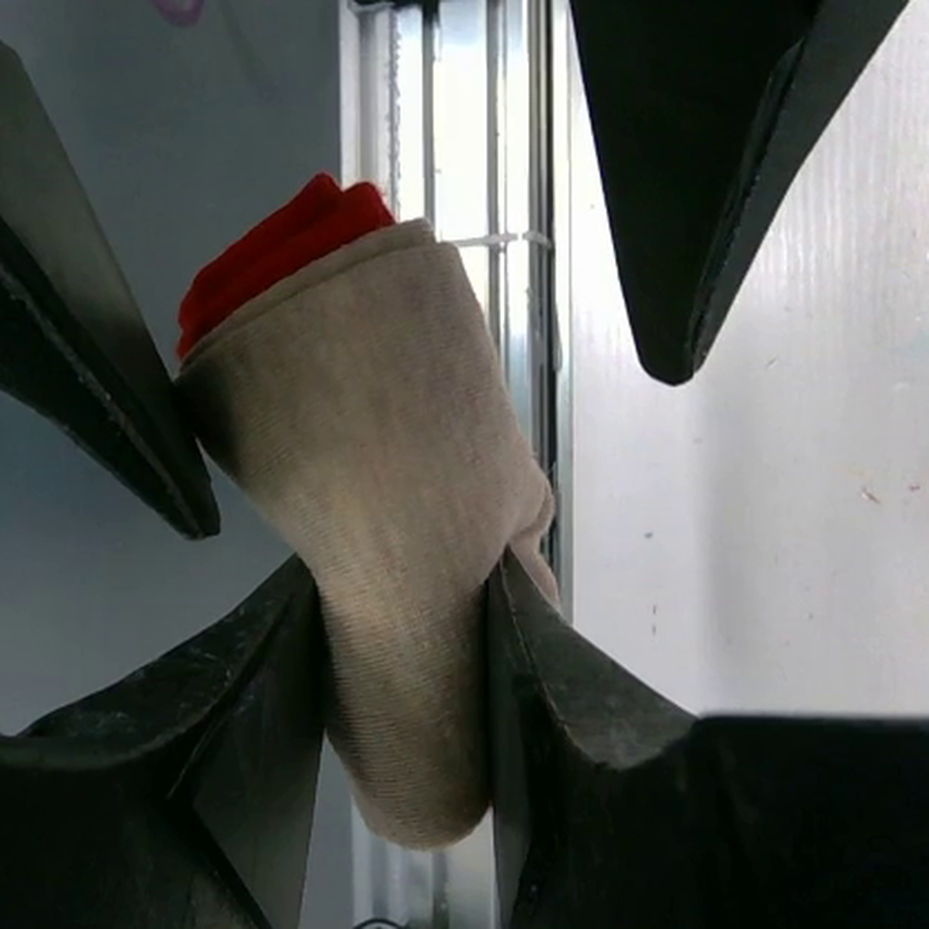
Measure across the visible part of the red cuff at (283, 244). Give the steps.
Real size ≈ 3.3 cm
Opposite edges: (179, 311), (374, 187)
Apparent size = sqrt((374 - 179)^2 + (311 - 187)^2) = 231 px
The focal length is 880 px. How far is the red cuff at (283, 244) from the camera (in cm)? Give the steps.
Depth = focal length * real size / apparent size = 880 * 3.3 / 231 = 12.6 cm
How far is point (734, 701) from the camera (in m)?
0.330
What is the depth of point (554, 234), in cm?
35.1
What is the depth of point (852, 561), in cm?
31.0
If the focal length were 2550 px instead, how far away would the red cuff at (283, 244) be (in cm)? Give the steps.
Depth = focal length * real size / apparent size = 2550 * 3.3 / 231 = 36.4 cm
